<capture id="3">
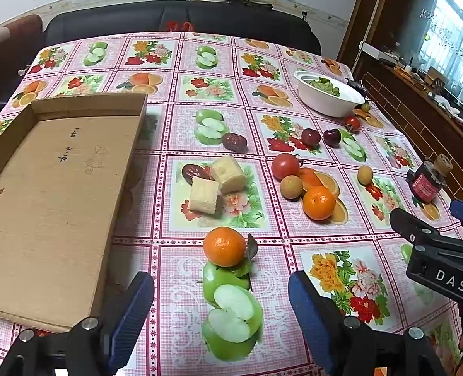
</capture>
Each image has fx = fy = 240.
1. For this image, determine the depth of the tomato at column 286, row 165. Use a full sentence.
From the viewpoint of this photo, the tomato at column 286, row 165 is 267 millimetres away.
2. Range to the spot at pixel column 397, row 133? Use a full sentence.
Looking through the camera, the spot at pixel column 397, row 133 is about 456 millimetres away.
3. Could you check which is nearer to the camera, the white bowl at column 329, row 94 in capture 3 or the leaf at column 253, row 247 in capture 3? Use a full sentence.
Of the white bowl at column 329, row 94 in capture 3 and the leaf at column 253, row 247 in capture 3, nearest the camera position is the leaf.
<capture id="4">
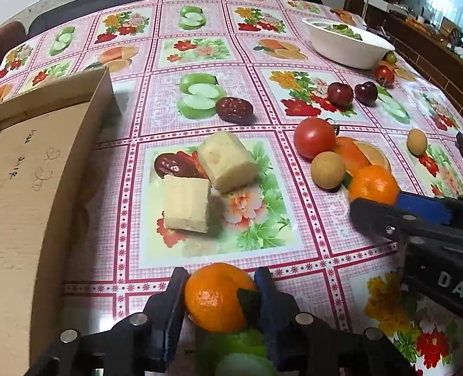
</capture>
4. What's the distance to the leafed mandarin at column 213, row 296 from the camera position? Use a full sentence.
From the lens, the leafed mandarin at column 213, row 296 is about 90 millimetres away.
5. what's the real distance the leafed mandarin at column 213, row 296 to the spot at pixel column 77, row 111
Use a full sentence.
Measured point to point, the leafed mandarin at column 213, row 296 and the spot at pixel column 77, row 111 are 239 millimetres apart.
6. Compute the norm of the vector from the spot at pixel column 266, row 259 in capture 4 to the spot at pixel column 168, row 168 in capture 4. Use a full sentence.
In the real scene, the spot at pixel column 266, row 259 in capture 4 and the spot at pixel column 168, row 168 in capture 4 are separated by 83 millimetres, point to point.
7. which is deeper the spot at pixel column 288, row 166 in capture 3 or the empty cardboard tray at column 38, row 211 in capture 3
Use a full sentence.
Comparing the spot at pixel column 288, row 166 in capture 3 with the empty cardboard tray at column 38, row 211 in capture 3, the object at greater depth is the spot at pixel column 288, row 166 in capture 3.
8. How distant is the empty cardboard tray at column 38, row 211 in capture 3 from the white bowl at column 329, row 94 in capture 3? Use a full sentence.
The actual distance between the white bowl at column 329, row 94 in capture 3 and the empty cardboard tray at column 38, row 211 in capture 3 is close to 447 millimetres.
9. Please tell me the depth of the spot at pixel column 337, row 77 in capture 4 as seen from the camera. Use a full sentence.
The camera sees the spot at pixel column 337, row 77 in capture 4 at a depth of 272 millimetres.
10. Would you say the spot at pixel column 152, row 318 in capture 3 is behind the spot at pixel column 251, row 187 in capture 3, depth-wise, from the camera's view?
no
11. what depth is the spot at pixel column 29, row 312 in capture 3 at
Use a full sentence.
The spot at pixel column 29, row 312 in capture 3 has a depth from the camera of 121 millimetres.
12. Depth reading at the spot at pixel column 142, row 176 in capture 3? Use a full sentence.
The range from the camera to the spot at pixel column 142, row 176 in capture 3 is 247 millimetres.
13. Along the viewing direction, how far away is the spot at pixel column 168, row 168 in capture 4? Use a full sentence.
The spot at pixel column 168, row 168 in capture 4 has a depth from the camera of 149 millimetres.
